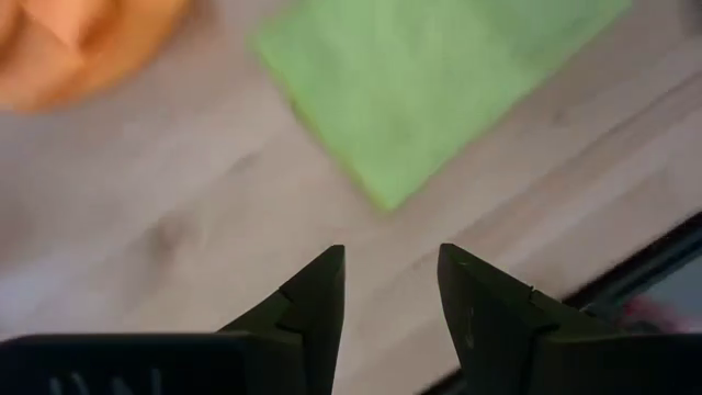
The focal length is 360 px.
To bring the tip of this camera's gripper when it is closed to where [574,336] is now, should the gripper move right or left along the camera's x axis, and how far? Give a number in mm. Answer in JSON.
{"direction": "right", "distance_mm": 24}

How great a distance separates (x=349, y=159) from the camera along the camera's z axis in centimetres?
26.5

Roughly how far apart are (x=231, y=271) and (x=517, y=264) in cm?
22.3

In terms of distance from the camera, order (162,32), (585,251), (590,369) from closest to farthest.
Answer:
(590,369) → (162,32) → (585,251)

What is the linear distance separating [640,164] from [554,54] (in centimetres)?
10.7

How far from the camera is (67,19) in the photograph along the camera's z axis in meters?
0.228

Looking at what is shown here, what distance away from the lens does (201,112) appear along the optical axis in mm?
260

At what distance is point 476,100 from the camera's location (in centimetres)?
26.0

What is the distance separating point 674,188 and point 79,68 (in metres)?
0.442

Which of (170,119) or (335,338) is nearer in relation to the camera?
(335,338)

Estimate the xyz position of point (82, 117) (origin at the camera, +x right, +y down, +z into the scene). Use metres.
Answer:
(-0.200, -0.062, 0.259)

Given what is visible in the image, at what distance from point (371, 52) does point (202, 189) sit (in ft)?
0.528

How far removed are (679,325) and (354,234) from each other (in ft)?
0.897

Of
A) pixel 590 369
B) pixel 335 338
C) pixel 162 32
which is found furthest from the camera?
pixel 162 32

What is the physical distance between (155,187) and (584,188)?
0.326 meters

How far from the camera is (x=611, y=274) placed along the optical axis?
279 mm

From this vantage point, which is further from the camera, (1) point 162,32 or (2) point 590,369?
(1) point 162,32

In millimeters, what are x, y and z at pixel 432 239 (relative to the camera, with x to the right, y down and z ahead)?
(61, 29, 274)

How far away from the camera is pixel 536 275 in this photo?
27.9 cm

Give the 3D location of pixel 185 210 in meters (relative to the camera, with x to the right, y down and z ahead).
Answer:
(-0.128, 0.007, 0.269)

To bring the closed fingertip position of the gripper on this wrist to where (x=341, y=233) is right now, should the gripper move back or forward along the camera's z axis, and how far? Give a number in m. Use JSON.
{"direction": "forward", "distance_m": 0.163}

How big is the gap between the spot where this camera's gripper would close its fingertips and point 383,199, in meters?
0.161

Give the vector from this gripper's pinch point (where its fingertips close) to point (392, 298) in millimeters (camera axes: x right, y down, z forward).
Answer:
(20, 58, 171)

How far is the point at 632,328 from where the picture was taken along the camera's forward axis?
270mm

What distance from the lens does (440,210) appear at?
0.888 feet

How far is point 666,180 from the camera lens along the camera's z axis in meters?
0.269
